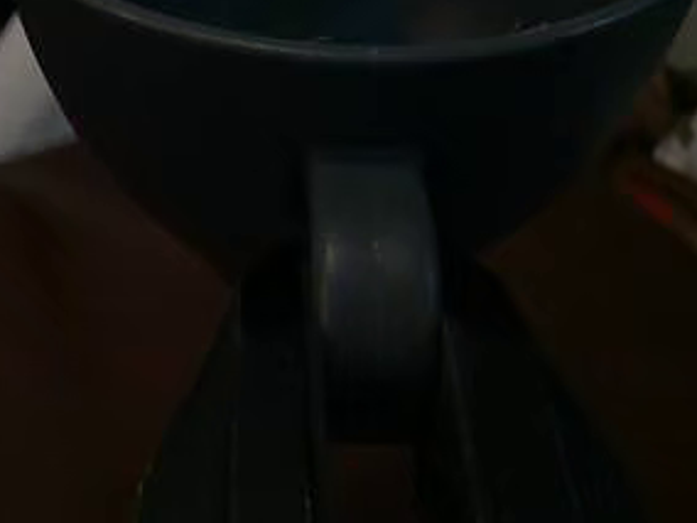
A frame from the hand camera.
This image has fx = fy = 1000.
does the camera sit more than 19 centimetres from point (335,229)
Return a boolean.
false
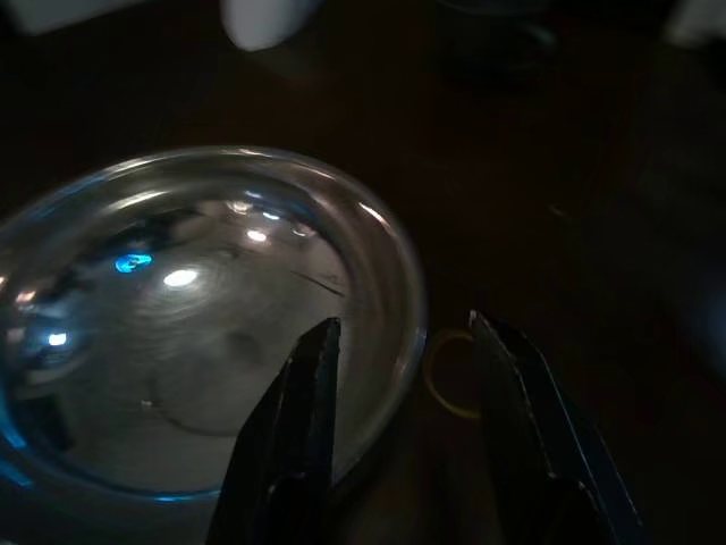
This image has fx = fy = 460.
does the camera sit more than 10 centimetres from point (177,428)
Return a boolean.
true
